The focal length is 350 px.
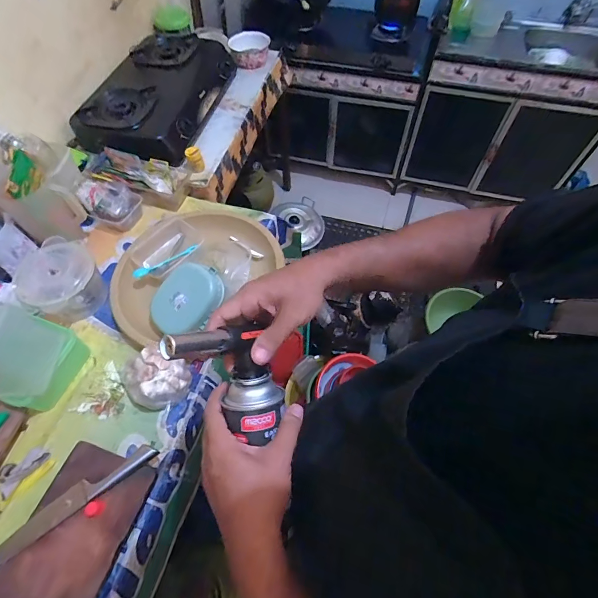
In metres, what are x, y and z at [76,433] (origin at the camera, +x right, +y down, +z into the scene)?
(-0.453, 0.273, 0.712)

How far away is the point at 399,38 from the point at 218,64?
78.2 cm

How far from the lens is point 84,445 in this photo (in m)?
0.667

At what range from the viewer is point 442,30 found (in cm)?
138.6

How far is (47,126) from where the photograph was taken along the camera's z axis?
1042mm

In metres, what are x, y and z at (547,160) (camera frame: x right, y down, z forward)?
(1.112, -0.618, 1.567)

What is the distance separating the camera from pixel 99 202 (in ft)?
3.116

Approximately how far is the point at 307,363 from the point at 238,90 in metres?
1.039

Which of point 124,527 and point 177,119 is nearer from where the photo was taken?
point 124,527

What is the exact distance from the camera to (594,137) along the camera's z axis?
1.456m

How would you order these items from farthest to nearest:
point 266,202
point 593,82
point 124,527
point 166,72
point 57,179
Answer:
point 266,202, point 593,82, point 166,72, point 57,179, point 124,527

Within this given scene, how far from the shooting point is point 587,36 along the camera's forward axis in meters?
1.443

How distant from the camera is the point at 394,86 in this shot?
150.8cm

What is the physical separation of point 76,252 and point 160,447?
0.499m

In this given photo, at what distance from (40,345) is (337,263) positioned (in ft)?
2.237

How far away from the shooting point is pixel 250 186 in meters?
1.717

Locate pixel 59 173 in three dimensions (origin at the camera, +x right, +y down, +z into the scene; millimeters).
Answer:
(-596, -313, 872)

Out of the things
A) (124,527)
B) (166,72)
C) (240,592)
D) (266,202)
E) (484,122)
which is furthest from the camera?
(266,202)

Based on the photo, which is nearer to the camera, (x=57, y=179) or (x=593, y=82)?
(x=57, y=179)

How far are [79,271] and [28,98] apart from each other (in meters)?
0.578

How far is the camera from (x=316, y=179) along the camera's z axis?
6.578 feet

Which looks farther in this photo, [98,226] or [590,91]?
[590,91]

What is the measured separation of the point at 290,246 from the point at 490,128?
3.580 feet
